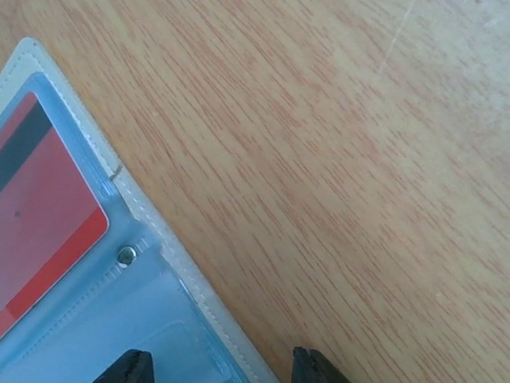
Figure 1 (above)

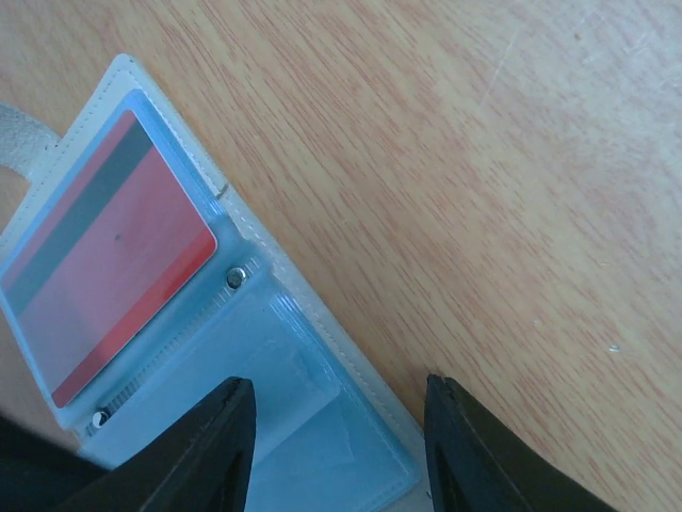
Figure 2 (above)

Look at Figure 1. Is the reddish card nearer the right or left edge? Left.
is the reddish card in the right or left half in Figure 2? Left.
